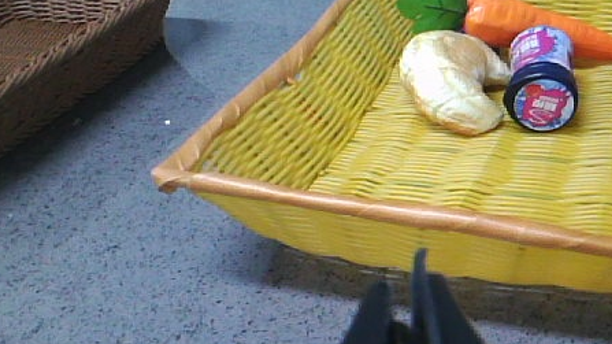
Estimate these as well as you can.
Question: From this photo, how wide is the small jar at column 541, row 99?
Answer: 4.1 cm

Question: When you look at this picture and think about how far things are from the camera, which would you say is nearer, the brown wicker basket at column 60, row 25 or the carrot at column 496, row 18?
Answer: The carrot

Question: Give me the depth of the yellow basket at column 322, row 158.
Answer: 44.4 cm

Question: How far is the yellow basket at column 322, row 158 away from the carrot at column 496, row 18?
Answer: 17.7 cm

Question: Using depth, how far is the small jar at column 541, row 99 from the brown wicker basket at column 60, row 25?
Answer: 49.5 cm

